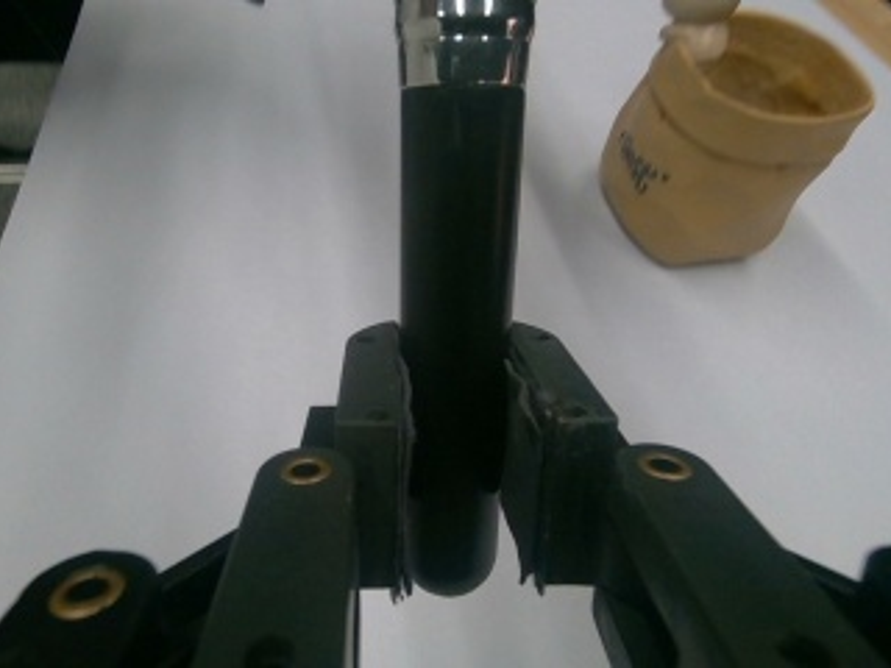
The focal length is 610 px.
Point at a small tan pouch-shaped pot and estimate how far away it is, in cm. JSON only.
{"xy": [733, 126], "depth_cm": 20.8}
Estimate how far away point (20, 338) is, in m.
0.221
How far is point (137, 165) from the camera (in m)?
0.280
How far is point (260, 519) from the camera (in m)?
0.061
